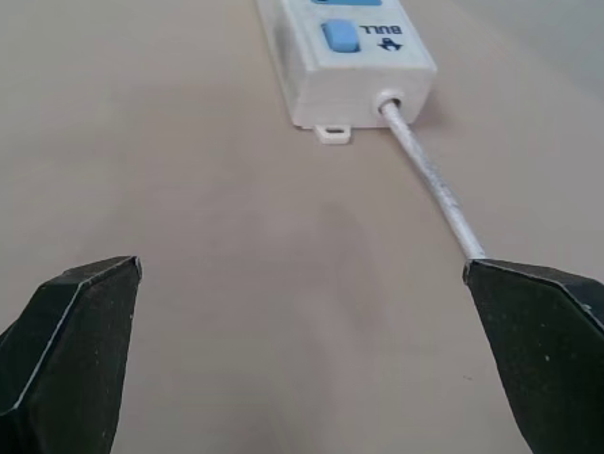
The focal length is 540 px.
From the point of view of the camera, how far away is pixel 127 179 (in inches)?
7.49

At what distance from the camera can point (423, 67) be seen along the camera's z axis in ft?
0.73

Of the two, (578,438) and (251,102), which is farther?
(251,102)

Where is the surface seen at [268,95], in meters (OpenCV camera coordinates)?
(-0.015, -0.058, 0.233)

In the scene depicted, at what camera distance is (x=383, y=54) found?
221mm

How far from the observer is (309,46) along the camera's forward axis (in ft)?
0.70

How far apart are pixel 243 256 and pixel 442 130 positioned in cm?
11.4

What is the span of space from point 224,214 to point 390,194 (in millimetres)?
68

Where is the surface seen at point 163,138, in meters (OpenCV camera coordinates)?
(-0.055, -0.035, 0.207)

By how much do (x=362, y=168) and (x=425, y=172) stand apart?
0.99 inches

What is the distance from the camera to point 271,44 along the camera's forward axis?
0.25 metres

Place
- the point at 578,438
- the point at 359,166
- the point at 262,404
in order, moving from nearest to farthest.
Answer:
the point at 578,438 → the point at 262,404 → the point at 359,166

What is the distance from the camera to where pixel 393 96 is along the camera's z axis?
0.23 metres

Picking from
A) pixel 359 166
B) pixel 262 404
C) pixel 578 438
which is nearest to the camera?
pixel 578 438

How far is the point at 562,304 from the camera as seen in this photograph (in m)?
0.08

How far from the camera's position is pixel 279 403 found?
149 millimetres

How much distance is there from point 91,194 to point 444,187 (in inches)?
5.25

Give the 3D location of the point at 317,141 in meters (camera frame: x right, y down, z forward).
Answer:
(0.006, -0.035, 0.223)

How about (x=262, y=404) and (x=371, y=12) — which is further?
(x=371, y=12)

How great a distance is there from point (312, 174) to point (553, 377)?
14.2 cm

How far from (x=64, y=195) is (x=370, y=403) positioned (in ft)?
0.40

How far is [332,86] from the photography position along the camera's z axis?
21.6cm

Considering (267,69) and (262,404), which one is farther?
(267,69)
